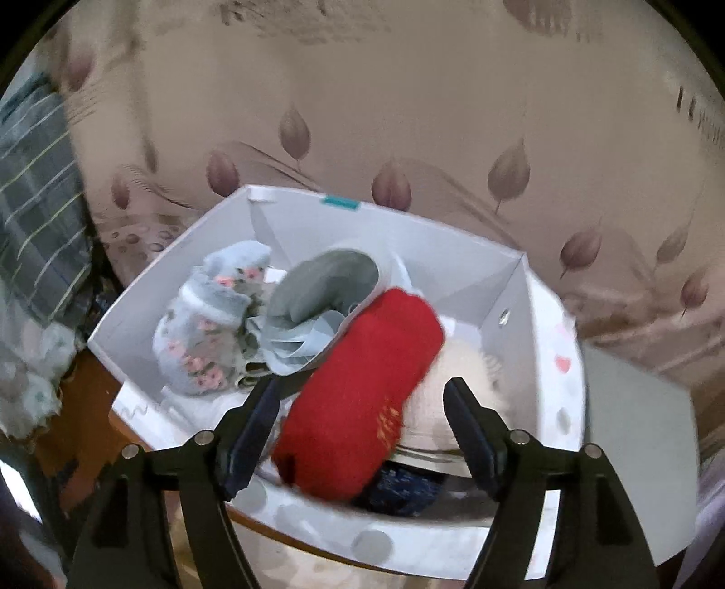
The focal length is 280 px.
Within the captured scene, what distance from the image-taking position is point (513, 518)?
0.043 metres

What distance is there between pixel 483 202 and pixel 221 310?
0.337 meters

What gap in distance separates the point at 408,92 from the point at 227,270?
0.907ft

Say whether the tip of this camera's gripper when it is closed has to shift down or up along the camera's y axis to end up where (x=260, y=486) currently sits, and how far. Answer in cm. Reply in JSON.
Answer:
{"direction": "down", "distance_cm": 10.9}

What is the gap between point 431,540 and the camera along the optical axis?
16.3 centimetres

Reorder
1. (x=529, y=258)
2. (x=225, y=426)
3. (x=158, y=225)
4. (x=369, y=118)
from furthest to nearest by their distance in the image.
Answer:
(x=158, y=225) → (x=529, y=258) → (x=369, y=118) → (x=225, y=426)

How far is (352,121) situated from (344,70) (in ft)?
0.238

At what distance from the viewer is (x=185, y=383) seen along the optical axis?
0.159 metres

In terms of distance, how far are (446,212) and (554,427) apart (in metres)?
0.310

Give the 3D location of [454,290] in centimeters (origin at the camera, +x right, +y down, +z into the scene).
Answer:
(9.8, -1.8, 28.5)

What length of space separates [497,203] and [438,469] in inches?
12.90

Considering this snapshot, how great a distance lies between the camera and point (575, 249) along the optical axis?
0.315m

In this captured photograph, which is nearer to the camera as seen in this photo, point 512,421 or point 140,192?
point 512,421

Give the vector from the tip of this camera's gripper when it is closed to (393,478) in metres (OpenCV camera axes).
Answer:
(0.020, 0.080, 0.035)

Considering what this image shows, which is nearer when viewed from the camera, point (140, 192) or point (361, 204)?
point (361, 204)

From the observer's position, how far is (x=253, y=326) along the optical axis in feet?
0.609

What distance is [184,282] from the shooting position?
0.215m

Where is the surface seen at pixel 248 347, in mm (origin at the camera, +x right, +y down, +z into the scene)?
(-80, 28, 186)

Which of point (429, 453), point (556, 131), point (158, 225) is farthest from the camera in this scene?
point (158, 225)

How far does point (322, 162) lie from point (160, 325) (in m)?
0.312

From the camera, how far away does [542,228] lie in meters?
0.322

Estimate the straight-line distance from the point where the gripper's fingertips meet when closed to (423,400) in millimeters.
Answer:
47

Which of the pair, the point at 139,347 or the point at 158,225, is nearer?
the point at 139,347

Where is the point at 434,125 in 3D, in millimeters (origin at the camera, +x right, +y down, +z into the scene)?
(87, -217, 274)

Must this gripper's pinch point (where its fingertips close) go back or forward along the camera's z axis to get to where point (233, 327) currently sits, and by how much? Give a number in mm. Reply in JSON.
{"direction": "forward", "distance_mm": 47}

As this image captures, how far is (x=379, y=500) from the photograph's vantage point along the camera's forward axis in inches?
6.33

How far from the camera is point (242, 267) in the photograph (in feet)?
0.590
